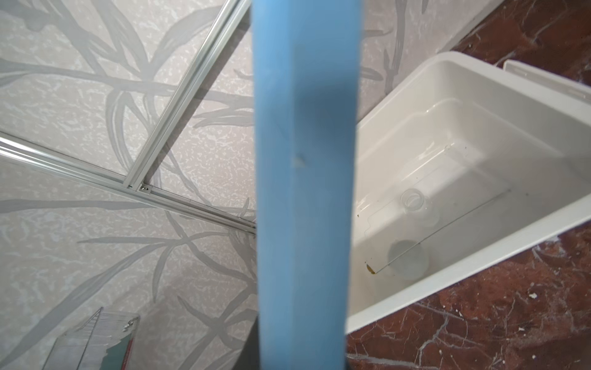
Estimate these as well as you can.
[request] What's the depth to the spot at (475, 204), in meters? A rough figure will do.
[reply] roughly 0.33 m
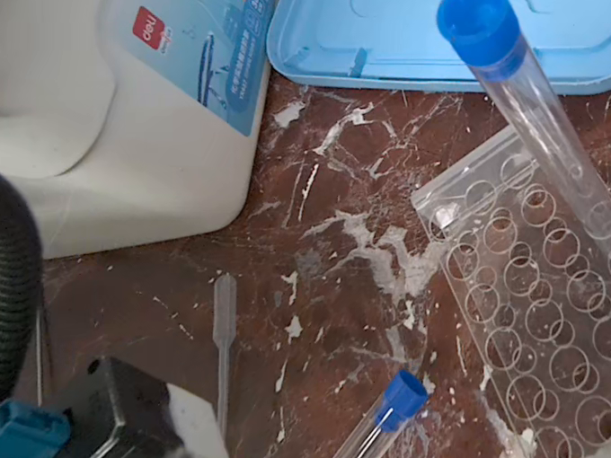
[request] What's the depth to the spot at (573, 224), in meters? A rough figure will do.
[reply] roughly 0.25 m
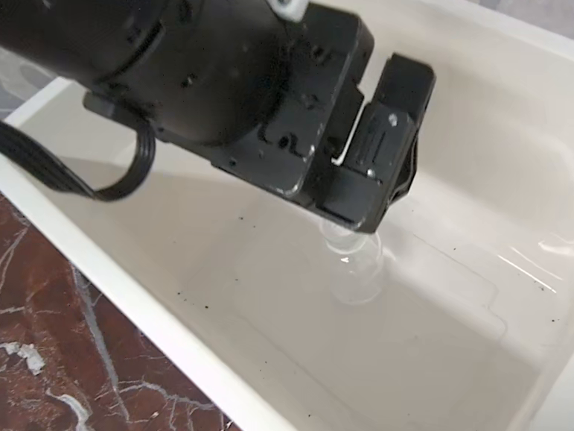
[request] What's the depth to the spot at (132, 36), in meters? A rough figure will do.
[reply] roughly 0.14 m
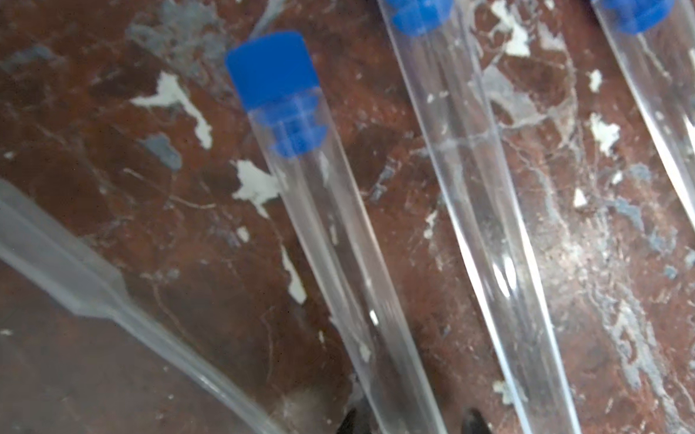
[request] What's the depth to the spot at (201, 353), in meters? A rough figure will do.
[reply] roughly 0.11 m
